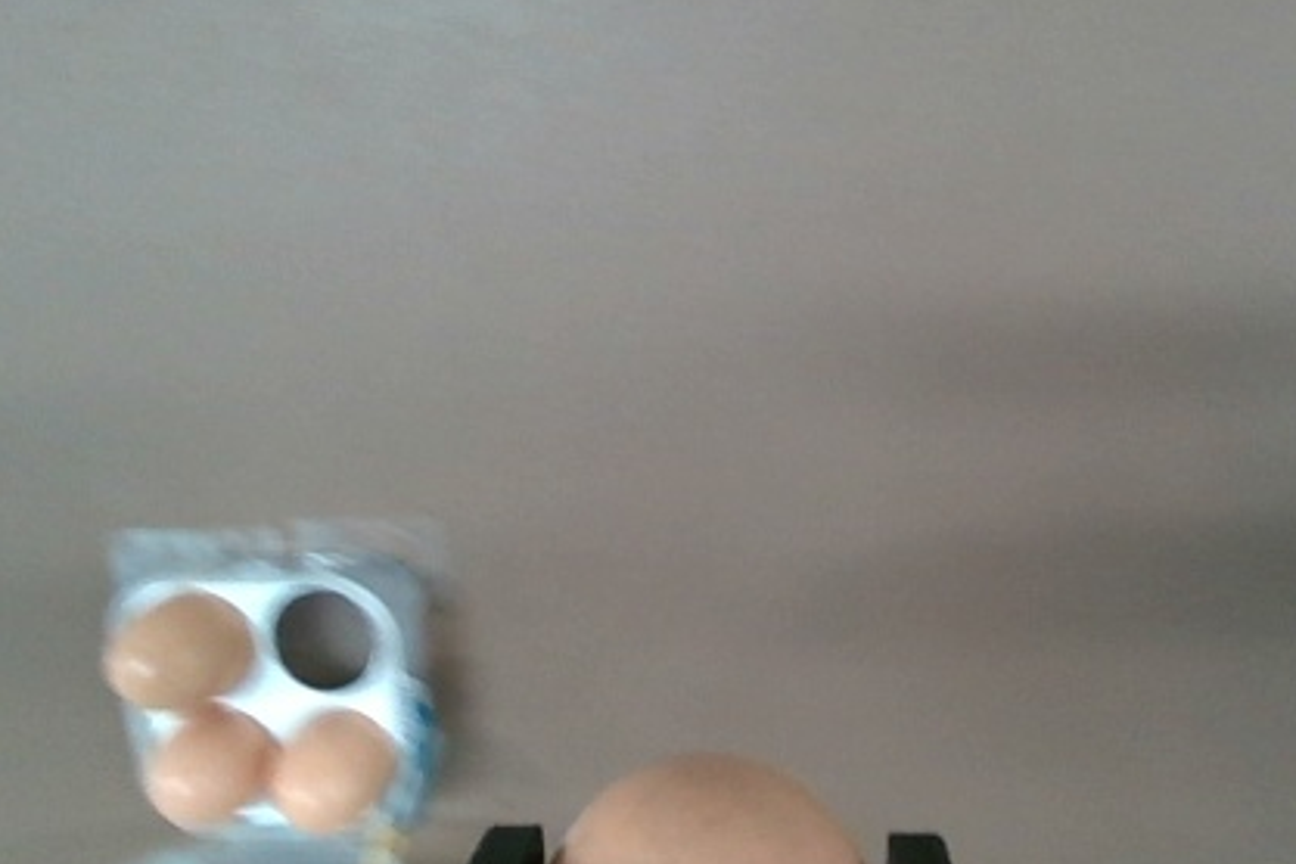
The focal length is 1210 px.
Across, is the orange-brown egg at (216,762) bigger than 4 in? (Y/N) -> N
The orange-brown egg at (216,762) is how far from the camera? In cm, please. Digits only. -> 42.1
